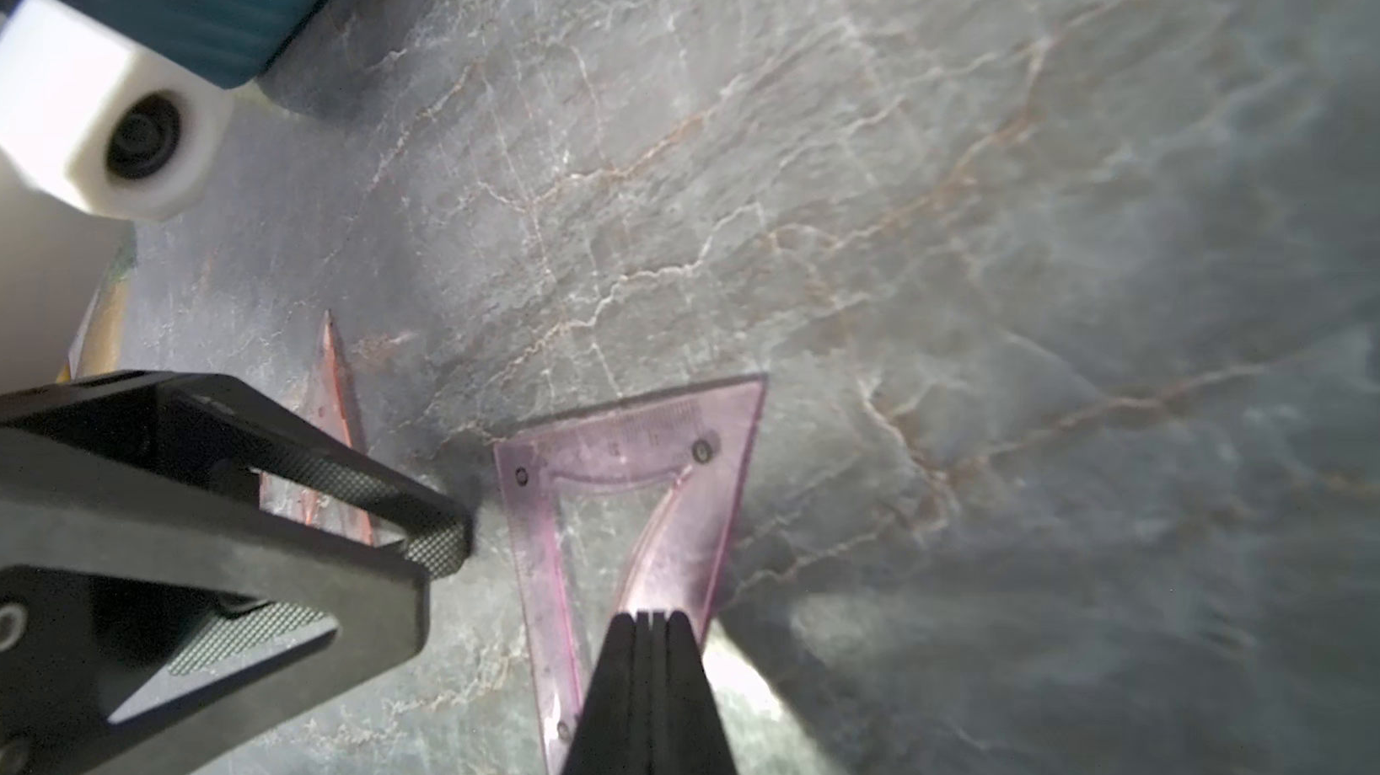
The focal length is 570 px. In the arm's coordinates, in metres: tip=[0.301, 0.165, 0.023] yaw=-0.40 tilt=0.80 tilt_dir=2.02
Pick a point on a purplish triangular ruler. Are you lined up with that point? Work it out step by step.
Purplish triangular ruler: at (678, 438)
Going straight down, the gripper lands at: (690, 619)
Offset right in the picture ≈ -0.002 m
Offset up in the picture ≈ 0.032 m
Picture right, in the arm's axes = (cos(yaw), sin(yaw)) = (cos(-0.40), sin(-0.40)) = (0.921, -0.389)
Picture up, in the arm's axes = (-sin(yaw), cos(yaw)) = (0.389, 0.921)
Move = offset right · picture right + offset up · picture up = -0.002 · (0.921, -0.389) + 0.032 · (0.389, 0.921) = (0.011, 0.030) m
Goal = tip + move = (0.301, 0.165) + (0.011, 0.030) = (0.312, 0.195) m
Length of the move = √(0.011² + 0.030²) = 0.032 m
Lined up (within 0.02 m)? 0.032 ≥ 0.02, so no
